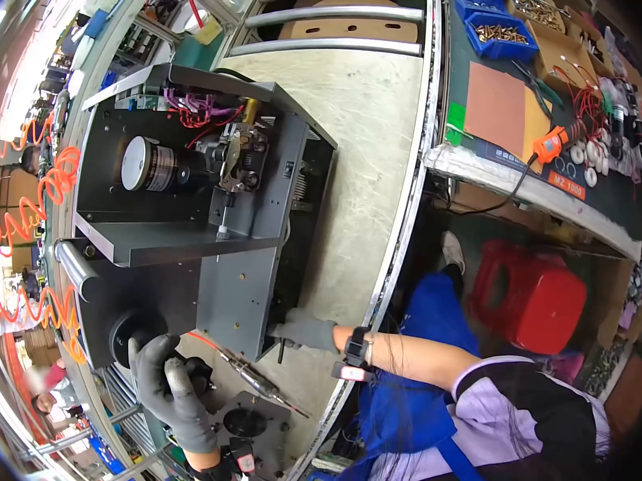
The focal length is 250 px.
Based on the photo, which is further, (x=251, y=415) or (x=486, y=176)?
(x=251, y=415)

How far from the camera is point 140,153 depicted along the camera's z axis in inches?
7.67

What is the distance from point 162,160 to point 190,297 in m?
0.271

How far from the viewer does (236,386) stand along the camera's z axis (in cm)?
67.9

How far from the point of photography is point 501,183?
37.6 cm

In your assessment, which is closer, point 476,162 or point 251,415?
point 476,162

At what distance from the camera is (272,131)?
0.344m

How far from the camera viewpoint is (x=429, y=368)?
31.0 cm

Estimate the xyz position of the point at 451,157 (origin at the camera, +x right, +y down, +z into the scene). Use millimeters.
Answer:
(249, -154, 401)

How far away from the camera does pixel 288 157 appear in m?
0.341

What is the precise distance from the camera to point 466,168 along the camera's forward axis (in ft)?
1.305

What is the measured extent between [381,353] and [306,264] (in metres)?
0.241

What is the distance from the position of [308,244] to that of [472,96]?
471mm

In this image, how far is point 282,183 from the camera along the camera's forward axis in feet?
1.144

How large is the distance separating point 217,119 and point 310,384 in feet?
2.069

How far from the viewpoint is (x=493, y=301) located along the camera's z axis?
2.457 feet

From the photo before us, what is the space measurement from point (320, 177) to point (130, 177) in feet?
1.169

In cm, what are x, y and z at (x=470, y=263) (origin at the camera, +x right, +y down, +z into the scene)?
(72.9, 11.6, 104.4)

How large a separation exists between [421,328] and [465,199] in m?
0.476

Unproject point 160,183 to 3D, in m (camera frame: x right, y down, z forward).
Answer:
(-0.178, -0.062, 0.228)
